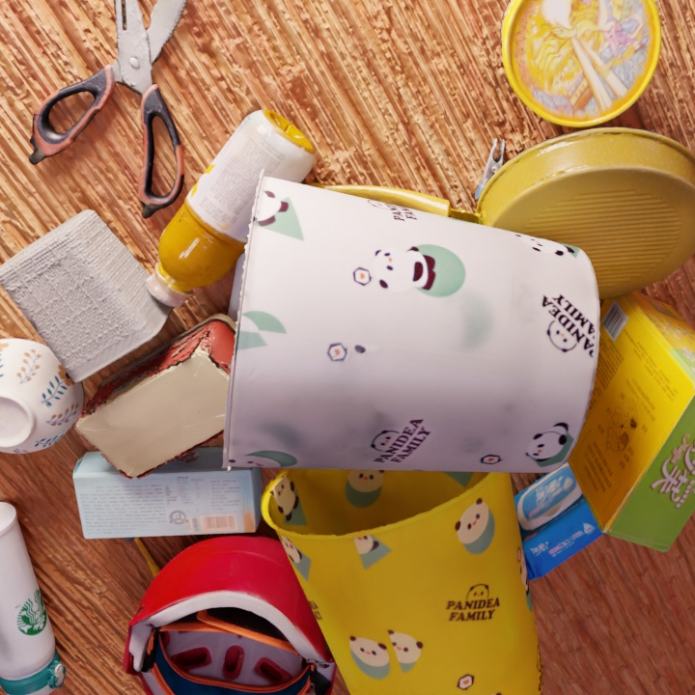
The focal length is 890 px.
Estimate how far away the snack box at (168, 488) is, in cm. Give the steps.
Endpoints: (75, 497), (261, 490)
True size ≈ 18.6 cm
Apparent size = √((261 - 75)² + (497 - 490)²) = 186 px
Distance from the camera = focal length · true size / apparent size = 890 · 18.6 / 186 = 89.0 cm
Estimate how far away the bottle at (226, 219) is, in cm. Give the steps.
Endpoints: (292, 123), (158, 301)
True size ≈ 19.2 cm
Apparent size = √((292 - 158)² + (301 - 123)²) = 223 px
Distance from the camera = focal length · true size / apparent size = 890 · 19.2 / 223 = 76.6 cm
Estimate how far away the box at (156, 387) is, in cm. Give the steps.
Endpoints: (76, 430), (234, 332)
True size ≈ 17.1 cm
Apparent size = √((234 - 76)² + (430 - 332)²) = 186 px
Distance from the camera = focal length · true size / apparent size = 890 · 17.1 / 186 = 81.8 cm
